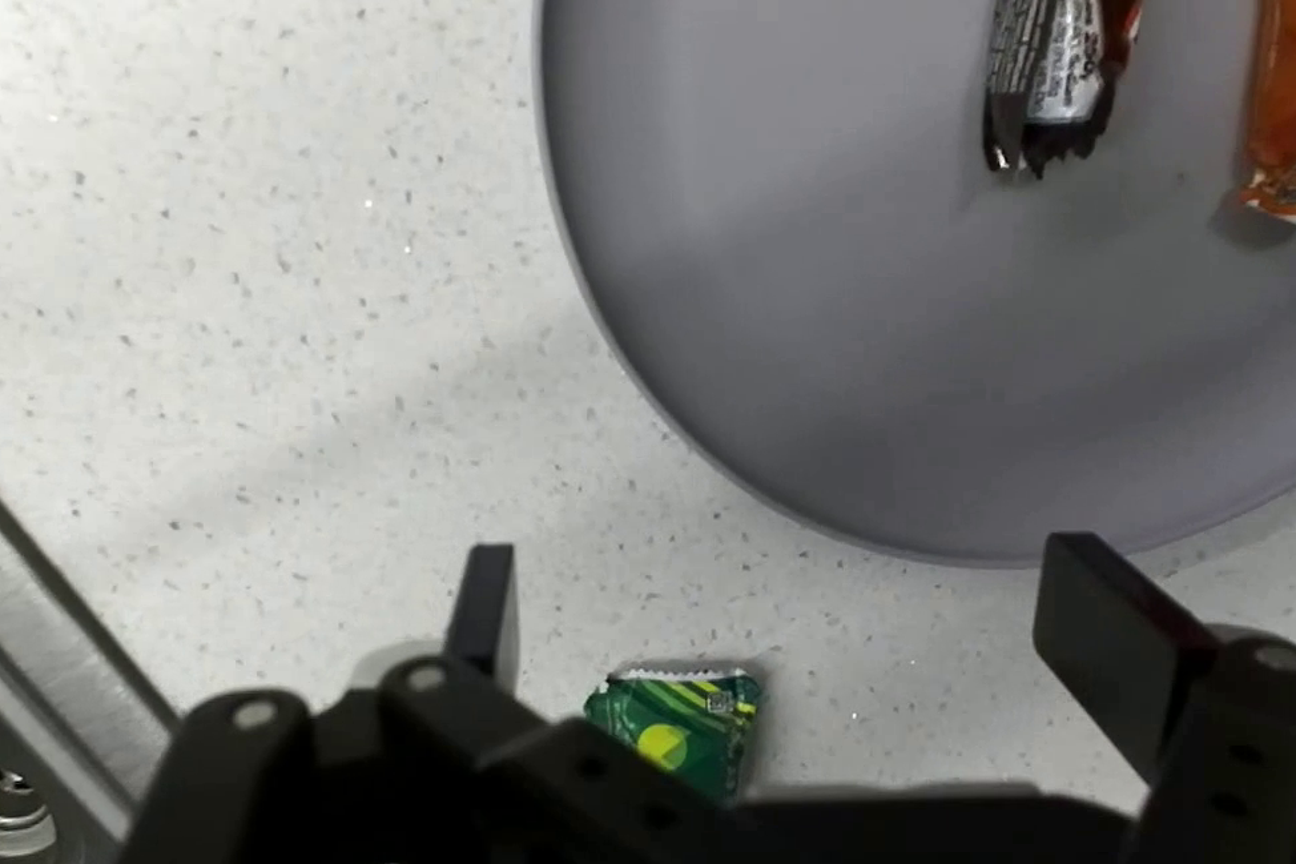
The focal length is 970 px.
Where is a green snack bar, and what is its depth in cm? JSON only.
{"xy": [684, 714], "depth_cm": 28.9}
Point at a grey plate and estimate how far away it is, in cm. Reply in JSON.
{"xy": [979, 361], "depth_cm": 26.5}
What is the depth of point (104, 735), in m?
0.301
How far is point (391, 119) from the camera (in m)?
0.241
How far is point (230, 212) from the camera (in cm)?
24.7
